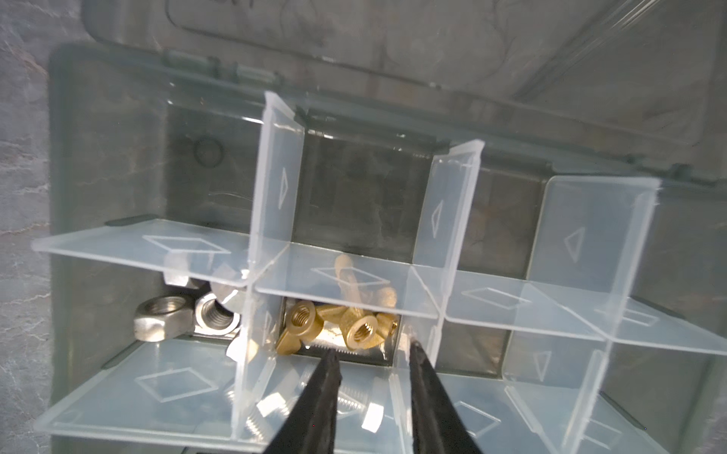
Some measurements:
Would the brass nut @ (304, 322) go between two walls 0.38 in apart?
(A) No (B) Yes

(A)

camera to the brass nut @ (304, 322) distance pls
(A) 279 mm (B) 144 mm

(B)

